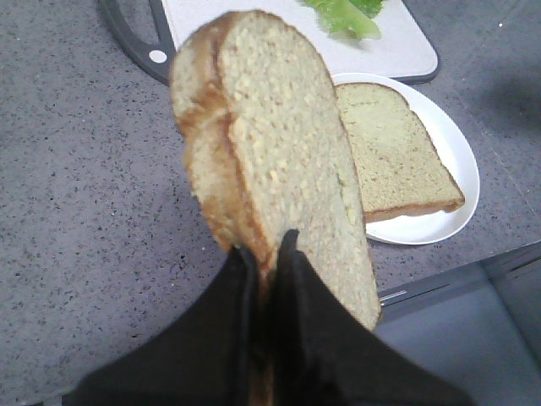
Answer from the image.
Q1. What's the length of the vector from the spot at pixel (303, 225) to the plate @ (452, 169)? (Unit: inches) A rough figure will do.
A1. ~12 in

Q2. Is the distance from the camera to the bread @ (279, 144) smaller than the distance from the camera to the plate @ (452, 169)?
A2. Yes

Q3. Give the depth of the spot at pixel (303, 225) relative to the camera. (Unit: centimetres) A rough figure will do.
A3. ~14 cm

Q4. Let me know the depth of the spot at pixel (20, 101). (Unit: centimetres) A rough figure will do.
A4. ~33 cm

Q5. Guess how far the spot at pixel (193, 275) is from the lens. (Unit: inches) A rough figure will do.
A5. ~12 in

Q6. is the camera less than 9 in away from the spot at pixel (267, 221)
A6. Yes

